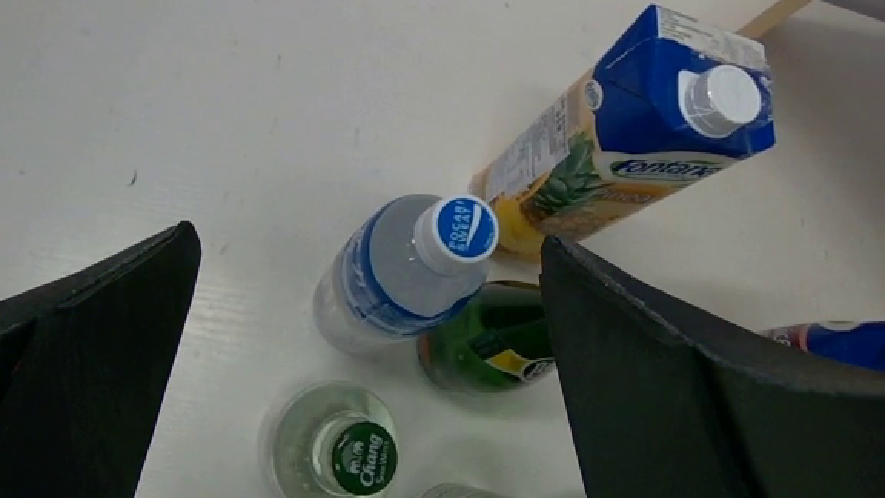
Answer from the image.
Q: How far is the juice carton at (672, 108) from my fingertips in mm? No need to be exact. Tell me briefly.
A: Looks like 187 millimetres.
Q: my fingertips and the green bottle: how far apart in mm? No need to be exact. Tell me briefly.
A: Something like 206 millimetres.
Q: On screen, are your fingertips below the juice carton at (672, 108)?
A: Yes.
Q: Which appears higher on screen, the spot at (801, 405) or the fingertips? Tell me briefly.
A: In the picture, the fingertips appear higher than the spot at (801, 405).
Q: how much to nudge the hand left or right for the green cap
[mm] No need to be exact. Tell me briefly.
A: Looks like 4 millimetres left.
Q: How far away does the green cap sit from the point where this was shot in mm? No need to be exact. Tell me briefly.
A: I'd say 237 millimetres.
